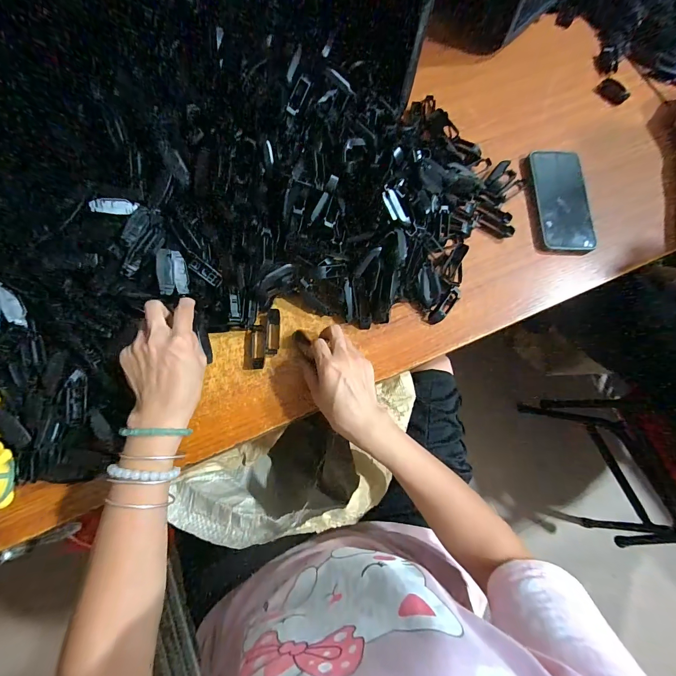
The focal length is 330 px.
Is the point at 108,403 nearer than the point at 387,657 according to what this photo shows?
No

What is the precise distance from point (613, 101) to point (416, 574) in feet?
2.44

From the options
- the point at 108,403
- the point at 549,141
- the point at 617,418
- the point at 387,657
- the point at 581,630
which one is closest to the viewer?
the point at 387,657

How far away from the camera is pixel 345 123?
1.379 ft

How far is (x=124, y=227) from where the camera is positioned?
369 mm

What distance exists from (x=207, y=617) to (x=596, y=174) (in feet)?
2.72

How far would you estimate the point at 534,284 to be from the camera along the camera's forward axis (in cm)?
45.8

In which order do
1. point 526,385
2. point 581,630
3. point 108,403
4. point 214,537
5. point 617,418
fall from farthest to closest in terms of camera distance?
point 526,385 > point 617,418 > point 214,537 > point 108,403 > point 581,630

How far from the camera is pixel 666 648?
0.86 meters

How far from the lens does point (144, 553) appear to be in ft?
0.98

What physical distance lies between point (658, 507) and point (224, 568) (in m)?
0.85

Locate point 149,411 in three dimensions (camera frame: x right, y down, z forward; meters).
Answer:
(-0.175, 0.068, 0.311)

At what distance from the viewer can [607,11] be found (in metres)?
0.58

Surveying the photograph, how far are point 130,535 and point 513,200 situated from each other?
609mm

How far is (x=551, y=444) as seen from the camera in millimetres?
925

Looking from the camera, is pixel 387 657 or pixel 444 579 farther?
pixel 444 579

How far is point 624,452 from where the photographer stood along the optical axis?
2.417 ft

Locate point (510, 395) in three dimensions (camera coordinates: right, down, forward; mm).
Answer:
(528, 176, 1022)

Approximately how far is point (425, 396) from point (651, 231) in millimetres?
402

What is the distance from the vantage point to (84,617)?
25.9 cm

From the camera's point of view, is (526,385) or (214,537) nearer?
(214,537)

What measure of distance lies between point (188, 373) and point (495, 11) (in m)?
0.70

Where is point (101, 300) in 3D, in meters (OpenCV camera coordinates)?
(-0.251, -0.040, 0.354)
